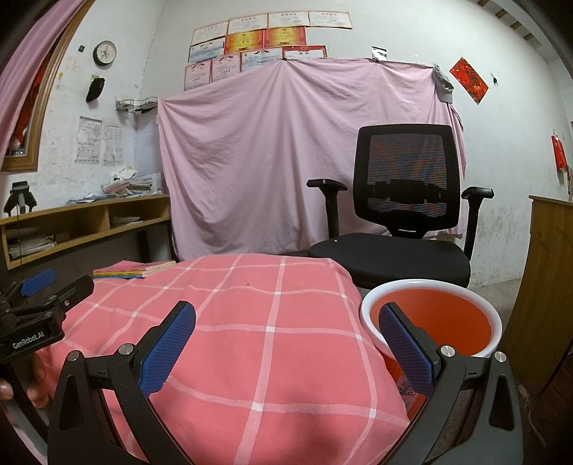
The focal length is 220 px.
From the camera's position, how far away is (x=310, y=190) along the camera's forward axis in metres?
1.12

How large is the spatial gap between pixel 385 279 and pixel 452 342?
0.23m

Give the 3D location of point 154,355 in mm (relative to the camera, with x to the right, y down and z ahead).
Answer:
(-50, 45, 65)

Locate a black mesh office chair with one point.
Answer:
(398,229)

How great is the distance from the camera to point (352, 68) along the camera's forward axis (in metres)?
0.99

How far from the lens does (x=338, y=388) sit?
0.16 metres

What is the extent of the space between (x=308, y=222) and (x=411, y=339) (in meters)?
1.07

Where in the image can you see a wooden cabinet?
(544, 279)

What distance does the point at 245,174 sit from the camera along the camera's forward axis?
3.853 feet

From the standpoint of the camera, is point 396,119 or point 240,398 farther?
point 396,119

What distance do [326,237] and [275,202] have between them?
32.8 centimetres

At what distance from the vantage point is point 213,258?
529 mm

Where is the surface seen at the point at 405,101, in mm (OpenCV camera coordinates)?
(733, -829, 987)

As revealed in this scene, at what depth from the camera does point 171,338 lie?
8.1 centimetres

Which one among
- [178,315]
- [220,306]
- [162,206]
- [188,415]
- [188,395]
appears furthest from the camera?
[162,206]

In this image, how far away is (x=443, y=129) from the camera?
64.6 centimetres

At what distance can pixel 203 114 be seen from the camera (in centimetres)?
111.4

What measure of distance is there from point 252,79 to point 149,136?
31.33 inches

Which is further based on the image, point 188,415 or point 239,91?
point 239,91
